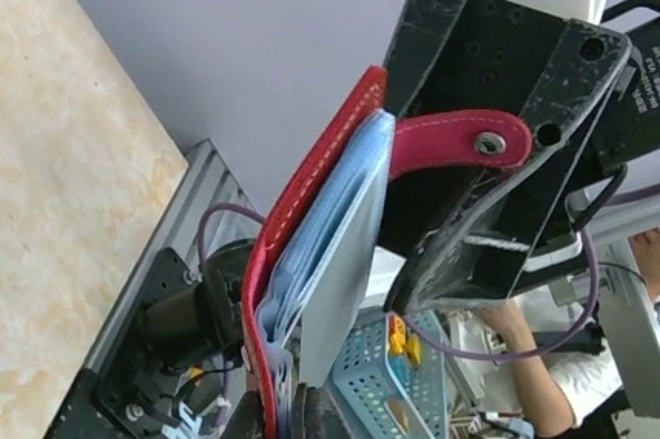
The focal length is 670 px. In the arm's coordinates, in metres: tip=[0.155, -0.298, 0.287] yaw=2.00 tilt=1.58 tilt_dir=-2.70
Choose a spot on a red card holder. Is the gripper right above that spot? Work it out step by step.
Red card holder: pixel (435, 142)
Where the gripper would land: (290, 402)
Gap right in the picture ≈ 0.020 m
Gap up in the picture ≈ 0.091 m
Picture right, in the arm's axes = (cos(yaw), sin(yaw)) = (cos(2.00), sin(2.00)) = (-0.416, 0.909)
Picture up, in the arm's axes = (-sin(yaw), cos(yaw)) = (-0.909, -0.416)
Move = gap right × picture right + gap up × picture up = 0.020 × (-0.416, 0.909) + 0.091 × (-0.909, -0.416) = (-0.091, -0.020) m
New position = tip + move = (0.155, -0.298) + (-0.091, -0.020) = (0.064, -0.318) m
Distance to move = √((-0.091)² + (-0.020)²) = 0.093 m
Lined up (within 0.02 m)? 0.093 ≥ 0.02, so no
